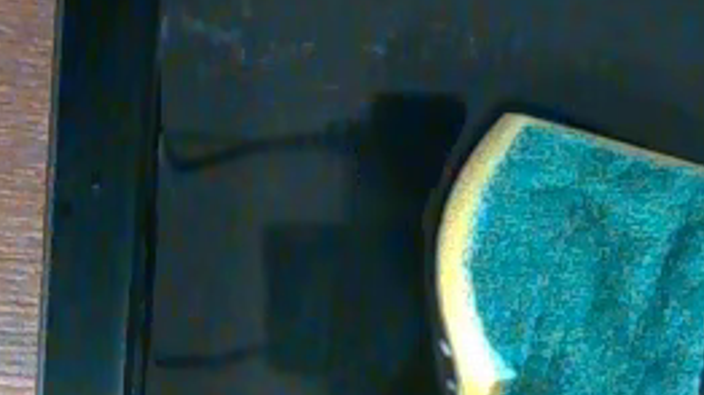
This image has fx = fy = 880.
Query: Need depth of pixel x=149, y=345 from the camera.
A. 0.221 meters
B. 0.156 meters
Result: A
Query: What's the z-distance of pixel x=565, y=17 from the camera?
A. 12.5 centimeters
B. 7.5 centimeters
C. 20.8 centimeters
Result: C
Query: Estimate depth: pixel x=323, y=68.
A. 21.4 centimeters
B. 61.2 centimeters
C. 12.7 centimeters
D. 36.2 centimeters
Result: A
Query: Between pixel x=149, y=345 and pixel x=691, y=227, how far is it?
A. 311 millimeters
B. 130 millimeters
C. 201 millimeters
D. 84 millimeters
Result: B
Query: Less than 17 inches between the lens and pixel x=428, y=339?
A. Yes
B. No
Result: A
